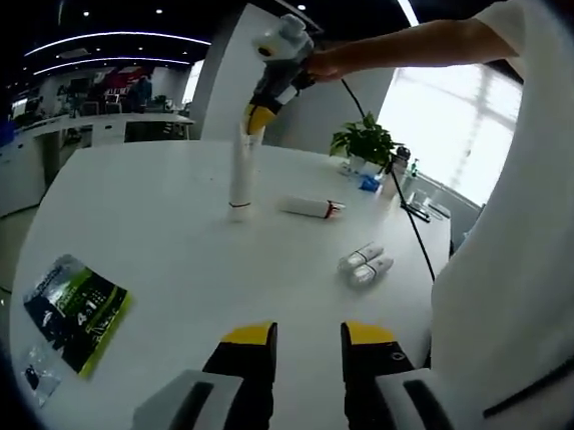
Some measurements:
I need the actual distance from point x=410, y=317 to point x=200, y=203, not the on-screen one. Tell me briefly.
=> My estimate is 42.7 cm.
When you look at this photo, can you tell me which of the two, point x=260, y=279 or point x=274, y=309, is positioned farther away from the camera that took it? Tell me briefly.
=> Point x=260, y=279 is deeper.
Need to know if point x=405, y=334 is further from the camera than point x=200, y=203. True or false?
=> false
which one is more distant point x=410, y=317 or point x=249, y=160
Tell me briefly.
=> Farther: point x=249, y=160
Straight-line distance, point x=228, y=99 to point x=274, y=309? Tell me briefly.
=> ~279.2 cm
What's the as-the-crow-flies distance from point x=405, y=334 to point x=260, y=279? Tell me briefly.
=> Somewhere around 21.2 cm.
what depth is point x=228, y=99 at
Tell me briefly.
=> I'd say 238.0 cm.
